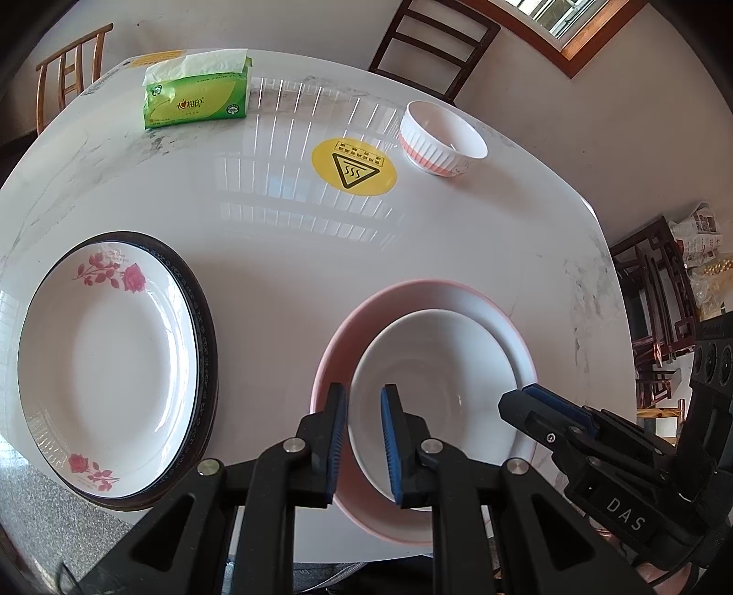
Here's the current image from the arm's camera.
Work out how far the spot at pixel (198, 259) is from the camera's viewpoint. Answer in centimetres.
19.6 cm, roughly.

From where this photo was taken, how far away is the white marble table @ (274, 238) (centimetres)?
22.3 cm.

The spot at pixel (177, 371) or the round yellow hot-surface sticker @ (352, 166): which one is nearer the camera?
The spot at pixel (177, 371) is nearer.

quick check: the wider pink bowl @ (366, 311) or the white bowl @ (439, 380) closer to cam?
Pretty sure it's the wider pink bowl.

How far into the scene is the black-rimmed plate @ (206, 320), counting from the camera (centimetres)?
I'd say 15.4 cm.

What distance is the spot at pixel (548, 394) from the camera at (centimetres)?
Looks like 14.0 cm.

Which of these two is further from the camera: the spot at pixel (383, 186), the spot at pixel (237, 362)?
The spot at pixel (383, 186) is the farther one.

